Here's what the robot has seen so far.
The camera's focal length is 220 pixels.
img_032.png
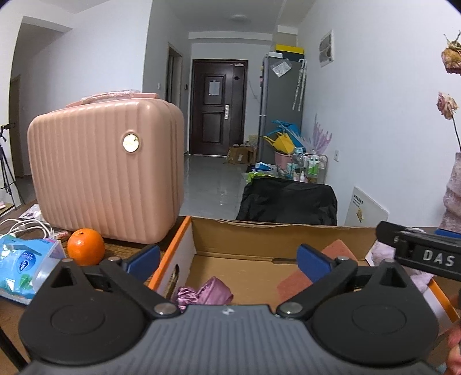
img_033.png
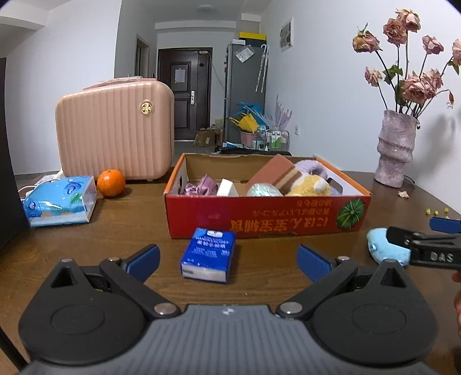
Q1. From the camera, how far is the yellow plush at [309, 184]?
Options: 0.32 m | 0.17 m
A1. 0.32 m

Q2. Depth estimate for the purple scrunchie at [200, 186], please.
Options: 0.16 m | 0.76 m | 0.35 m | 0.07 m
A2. 0.35 m

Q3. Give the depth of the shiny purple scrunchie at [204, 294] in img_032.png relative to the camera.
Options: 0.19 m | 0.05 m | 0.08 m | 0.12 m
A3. 0.19 m

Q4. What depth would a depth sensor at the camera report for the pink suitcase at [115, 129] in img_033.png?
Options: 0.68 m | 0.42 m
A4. 0.42 m

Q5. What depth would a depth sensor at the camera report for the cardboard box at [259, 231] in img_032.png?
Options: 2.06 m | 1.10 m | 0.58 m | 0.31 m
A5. 0.31 m

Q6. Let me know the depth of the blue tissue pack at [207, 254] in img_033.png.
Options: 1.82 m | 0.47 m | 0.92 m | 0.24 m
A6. 0.24 m

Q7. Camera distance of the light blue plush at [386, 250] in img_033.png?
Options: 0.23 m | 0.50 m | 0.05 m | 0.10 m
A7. 0.23 m

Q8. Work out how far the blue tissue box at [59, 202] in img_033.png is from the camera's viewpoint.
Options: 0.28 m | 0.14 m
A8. 0.28 m

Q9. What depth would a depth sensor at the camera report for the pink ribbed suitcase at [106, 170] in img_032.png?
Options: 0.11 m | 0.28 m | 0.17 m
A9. 0.28 m

